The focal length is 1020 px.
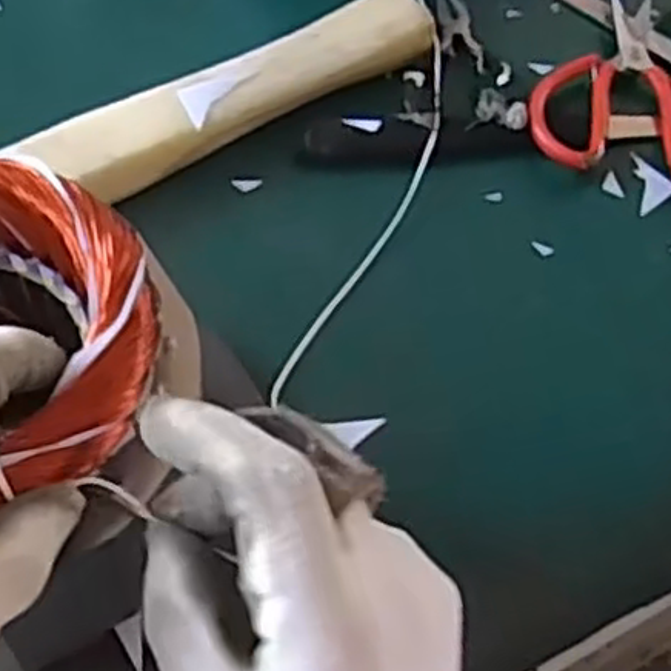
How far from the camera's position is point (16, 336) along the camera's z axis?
0.27 m

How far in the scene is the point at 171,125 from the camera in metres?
0.49

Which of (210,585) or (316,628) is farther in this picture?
(210,585)

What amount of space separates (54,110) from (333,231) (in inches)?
7.69

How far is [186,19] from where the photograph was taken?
24.28 inches

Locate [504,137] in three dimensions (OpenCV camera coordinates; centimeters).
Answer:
(8.8, -10.5, 53.7)

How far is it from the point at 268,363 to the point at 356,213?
0.10 meters

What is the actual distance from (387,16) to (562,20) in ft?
0.36

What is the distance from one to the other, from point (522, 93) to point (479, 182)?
63 millimetres

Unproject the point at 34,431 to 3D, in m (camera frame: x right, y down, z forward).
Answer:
(-0.082, 0.026, 0.277)

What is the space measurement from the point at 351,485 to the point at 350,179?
0.915 ft

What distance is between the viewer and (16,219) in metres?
0.33

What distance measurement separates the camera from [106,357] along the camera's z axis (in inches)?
11.50

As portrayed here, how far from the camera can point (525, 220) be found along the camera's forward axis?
0.52 meters

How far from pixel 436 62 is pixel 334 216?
118 millimetres

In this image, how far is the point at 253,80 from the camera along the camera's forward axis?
1.692 feet

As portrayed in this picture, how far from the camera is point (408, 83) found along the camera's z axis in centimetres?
54.9

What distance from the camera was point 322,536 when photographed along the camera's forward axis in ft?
0.81

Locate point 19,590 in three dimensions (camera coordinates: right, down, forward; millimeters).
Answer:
(-79, 63, 256)
